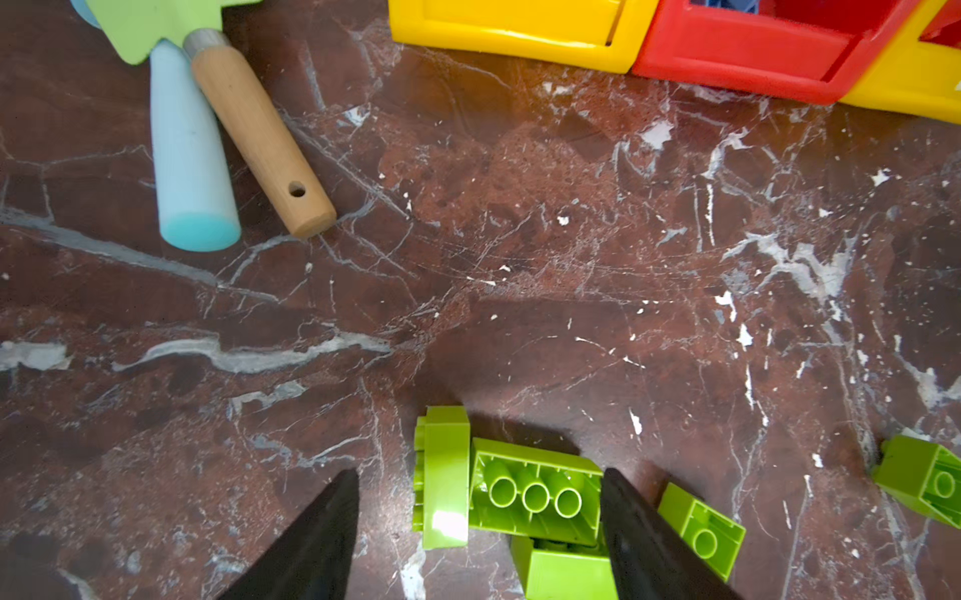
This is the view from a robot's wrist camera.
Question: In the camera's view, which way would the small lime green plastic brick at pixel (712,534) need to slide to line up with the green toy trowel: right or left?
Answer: Left

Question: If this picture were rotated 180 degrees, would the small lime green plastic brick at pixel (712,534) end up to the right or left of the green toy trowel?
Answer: Left

